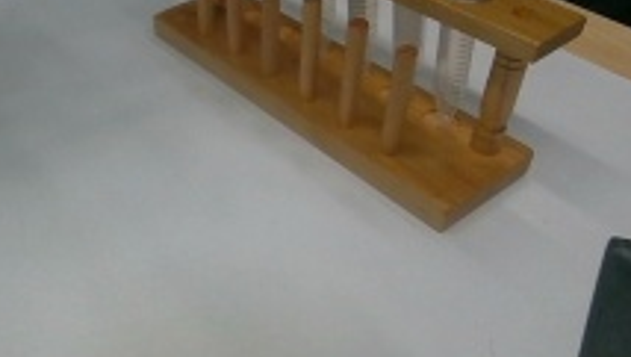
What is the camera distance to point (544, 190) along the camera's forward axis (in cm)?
34.1

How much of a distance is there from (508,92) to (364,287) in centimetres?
11.0

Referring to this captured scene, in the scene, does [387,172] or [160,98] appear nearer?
[387,172]

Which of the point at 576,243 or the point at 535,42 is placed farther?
the point at 576,243

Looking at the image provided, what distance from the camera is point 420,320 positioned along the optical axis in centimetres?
27.3

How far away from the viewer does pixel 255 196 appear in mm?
321

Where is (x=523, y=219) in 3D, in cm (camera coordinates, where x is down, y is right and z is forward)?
(2.0, 9.6, 32.4)

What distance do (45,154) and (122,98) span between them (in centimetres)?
6.4

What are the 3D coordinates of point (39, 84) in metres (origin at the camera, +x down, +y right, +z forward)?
(-0.060, -0.172, 0.383)

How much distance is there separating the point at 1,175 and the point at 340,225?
7.03 inches

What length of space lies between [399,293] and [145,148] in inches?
6.12

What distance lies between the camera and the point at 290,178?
0.33m

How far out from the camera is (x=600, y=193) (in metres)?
0.34

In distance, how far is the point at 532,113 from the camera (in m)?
0.39

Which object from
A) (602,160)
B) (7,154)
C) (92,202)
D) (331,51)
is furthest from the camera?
(331,51)

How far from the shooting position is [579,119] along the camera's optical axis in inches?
15.29

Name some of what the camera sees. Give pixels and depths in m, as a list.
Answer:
- wooden rack [358,60]: 0.318 m

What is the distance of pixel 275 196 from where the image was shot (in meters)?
0.32
